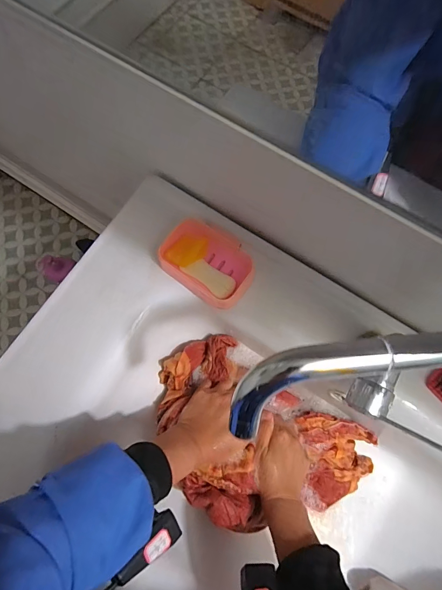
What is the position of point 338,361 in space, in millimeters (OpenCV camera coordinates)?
(77, 44, 217)

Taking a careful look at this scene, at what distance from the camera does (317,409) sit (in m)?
0.504

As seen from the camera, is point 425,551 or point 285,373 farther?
point 425,551

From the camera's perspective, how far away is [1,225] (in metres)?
1.301

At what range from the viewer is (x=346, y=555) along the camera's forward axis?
1.567 feet

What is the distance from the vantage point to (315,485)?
50.1 centimetres

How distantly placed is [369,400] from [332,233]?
0.716 ft

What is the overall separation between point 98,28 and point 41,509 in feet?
5.675

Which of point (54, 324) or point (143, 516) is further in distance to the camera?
point (54, 324)

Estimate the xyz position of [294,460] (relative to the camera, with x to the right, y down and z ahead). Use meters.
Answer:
(0.095, 0.215, 0.427)

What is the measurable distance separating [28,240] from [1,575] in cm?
130.7

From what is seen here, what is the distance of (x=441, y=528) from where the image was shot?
44.2 centimetres

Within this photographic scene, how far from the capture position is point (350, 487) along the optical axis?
0.483m

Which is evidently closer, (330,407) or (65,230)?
(330,407)

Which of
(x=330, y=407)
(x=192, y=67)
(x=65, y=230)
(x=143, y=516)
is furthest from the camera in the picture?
(x=192, y=67)

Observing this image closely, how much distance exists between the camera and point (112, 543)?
271 millimetres

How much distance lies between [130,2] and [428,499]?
2.025 metres

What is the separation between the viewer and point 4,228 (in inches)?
51.16

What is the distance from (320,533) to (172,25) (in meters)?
2.118

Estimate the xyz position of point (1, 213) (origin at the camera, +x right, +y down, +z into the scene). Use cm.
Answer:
(-87.8, -32.7, 131.3)

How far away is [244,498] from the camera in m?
0.419

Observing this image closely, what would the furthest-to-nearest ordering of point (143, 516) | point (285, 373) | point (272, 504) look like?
point (272, 504) → point (143, 516) → point (285, 373)

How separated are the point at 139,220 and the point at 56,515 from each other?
34.8 cm
